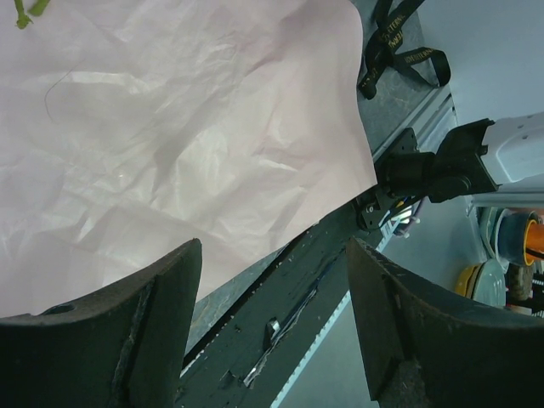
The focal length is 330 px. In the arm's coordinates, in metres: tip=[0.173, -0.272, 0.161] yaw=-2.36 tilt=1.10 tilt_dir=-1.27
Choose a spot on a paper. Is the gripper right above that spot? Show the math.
Paper: at (165, 122)
Going straight down, the gripper lands at: (149, 234)
Offset right in the picture ≈ 0.012 m
Offset up in the picture ≈ 0.091 m
Picture right, in the arm's axes = (cos(yaw), sin(yaw)) = (cos(-2.36), sin(-2.36)) = (-0.710, -0.704)
Picture up, in the arm's axes = (-sin(yaw), cos(yaw)) = (0.704, -0.710)
Move = offset right * picture right + offset up * picture up = 0.012 * (-0.710, -0.704) + 0.091 * (0.704, -0.710) = (0.056, -0.073) m
Target = tip + move = (0.173, -0.272) + (0.056, -0.073) = (0.229, -0.345) m
Length of the move = sqrt(0.056^2 + (-0.073)^2) = 0.092 m
Lined up (within 0.02 m)? 0.092 >= 0.02, so no
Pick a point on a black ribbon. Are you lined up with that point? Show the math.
Black ribbon: at (384, 42)
Going straight down, the gripper lands at: (149, 234)
Offset right in the picture ≈ 0.329 m
Offset up in the picture ≈ 0.260 m
Picture right, in the arm's axes = (cos(yaw), sin(yaw)) = (cos(-2.36), sin(-2.36)) = (-0.710, -0.704)
Picture up, in the arm's axes = (-sin(yaw), cos(yaw)) = (0.704, -0.710)
Move = offset right * picture right + offset up * picture up = 0.329 * (-0.710, -0.704) + 0.260 * (0.704, -0.710) = (-0.051, -0.416) m
Target = tip + move = (0.173, -0.272) + (-0.051, -0.416) = (0.122, -0.688) m
Length of the move = sqrt((-0.051)^2 + (-0.416)^2) = 0.419 m
Lined up (within 0.02 m)? 0.419 >= 0.02, so no
